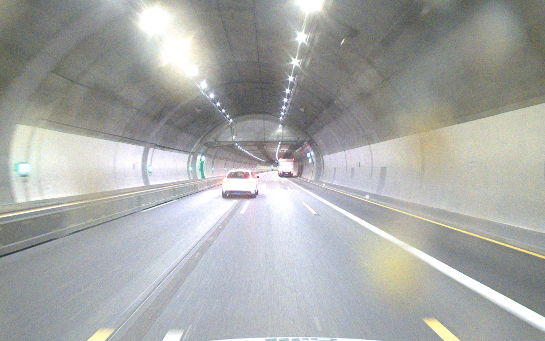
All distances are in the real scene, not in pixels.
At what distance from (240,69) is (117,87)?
10.4 m

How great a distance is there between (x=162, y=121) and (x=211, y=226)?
86.4 ft

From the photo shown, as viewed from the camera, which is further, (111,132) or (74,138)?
(111,132)

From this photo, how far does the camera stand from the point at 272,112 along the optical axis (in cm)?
5599

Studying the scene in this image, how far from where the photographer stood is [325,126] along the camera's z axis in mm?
42343

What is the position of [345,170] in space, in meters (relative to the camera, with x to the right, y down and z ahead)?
(6.10, 0.26, 41.11)

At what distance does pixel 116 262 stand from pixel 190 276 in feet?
5.29

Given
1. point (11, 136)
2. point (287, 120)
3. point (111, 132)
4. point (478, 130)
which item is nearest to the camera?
point (478, 130)

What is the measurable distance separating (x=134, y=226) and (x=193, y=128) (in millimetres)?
37588

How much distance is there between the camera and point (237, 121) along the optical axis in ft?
197

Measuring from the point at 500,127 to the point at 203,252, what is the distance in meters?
9.74

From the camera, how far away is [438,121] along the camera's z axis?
704 inches

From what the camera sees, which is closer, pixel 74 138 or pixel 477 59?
pixel 477 59

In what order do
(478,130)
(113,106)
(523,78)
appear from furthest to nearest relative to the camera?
(113,106) → (478,130) → (523,78)

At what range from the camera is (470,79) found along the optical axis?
1406 cm

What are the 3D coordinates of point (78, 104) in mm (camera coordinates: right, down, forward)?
(-9393, -2830, 21703)

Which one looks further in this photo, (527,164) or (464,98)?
(464,98)

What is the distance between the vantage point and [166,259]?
7.67m

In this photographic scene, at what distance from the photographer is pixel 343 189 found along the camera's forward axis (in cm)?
3429

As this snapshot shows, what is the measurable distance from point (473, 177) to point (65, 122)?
1780cm

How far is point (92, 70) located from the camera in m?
20.5

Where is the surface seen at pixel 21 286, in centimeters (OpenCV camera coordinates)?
(-326, 145, 586)

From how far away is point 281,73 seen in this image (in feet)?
106
